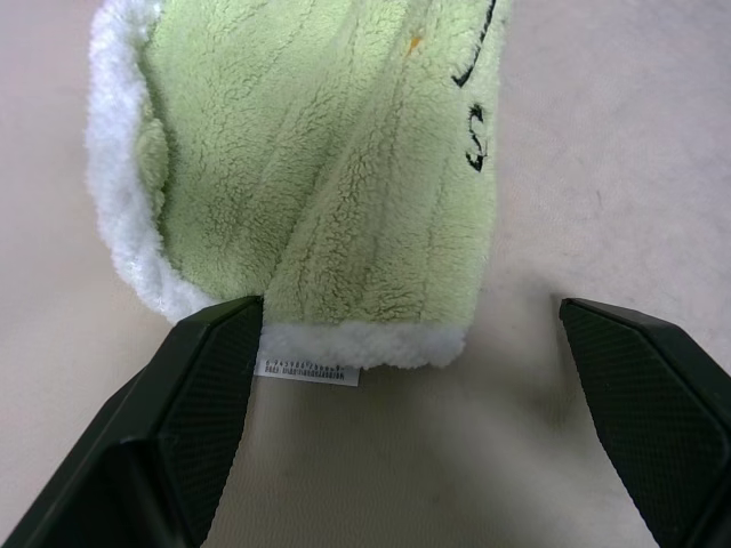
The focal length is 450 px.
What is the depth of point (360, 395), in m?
0.10
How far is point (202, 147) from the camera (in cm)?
10.6
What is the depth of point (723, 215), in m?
0.12
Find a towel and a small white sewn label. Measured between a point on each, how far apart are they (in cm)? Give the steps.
Towel: pixel (292, 151), depth: about 10.4 cm
Small white sewn label: pixel (292, 370), depth: about 10.5 cm
Gap in the image plane: about 5.1 cm
Depth gap = 10.5 - 10.4 = 0.1 cm
Distance = sqrt(gap in the image plane^2 + depth gap^2) = sqrt(5.1^2 + 0.1^2) = 5.1 cm
